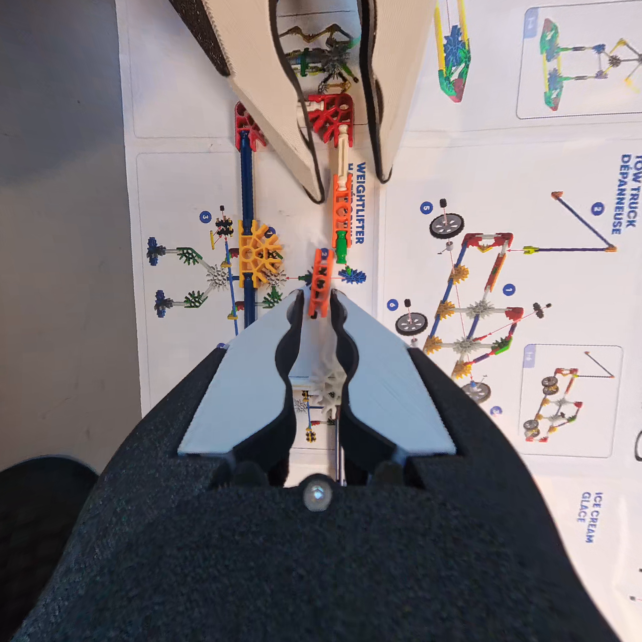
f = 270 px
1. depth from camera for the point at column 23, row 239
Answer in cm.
16.2 cm
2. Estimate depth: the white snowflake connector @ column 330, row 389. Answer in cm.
15.7 cm
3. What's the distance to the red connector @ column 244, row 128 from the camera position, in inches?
5.7 in
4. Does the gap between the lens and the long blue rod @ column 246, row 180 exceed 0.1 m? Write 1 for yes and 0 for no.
1
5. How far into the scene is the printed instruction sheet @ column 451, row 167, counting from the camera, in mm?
146 mm
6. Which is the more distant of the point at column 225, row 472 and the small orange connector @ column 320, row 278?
the small orange connector @ column 320, row 278
